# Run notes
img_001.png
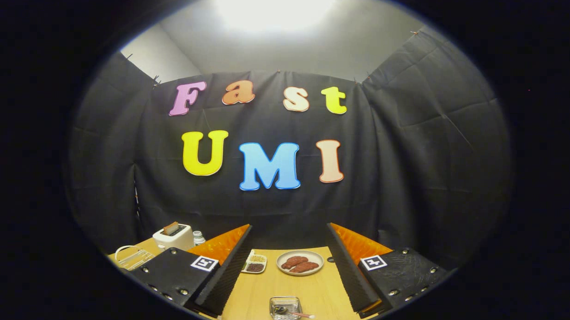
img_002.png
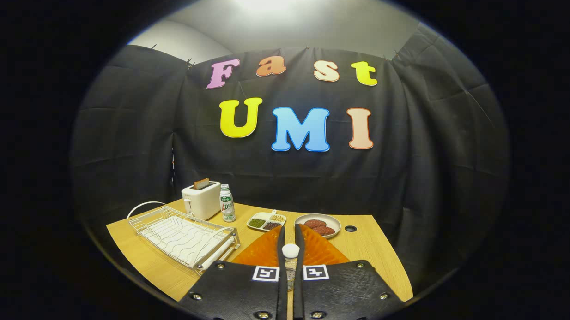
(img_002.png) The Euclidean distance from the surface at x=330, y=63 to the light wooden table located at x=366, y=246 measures 1.206 m.
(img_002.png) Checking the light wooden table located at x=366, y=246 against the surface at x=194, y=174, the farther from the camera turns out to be the surface at x=194, y=174.
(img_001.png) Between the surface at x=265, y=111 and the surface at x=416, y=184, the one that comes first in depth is the surface at x=416, y=184.
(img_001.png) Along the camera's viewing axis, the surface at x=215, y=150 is 0.802 m out.
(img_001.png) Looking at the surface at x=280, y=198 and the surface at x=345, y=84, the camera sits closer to the surface at x=280, y=198.
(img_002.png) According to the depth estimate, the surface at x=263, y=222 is 0.609 m from the camera.
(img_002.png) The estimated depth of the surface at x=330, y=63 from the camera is 0.809 m.
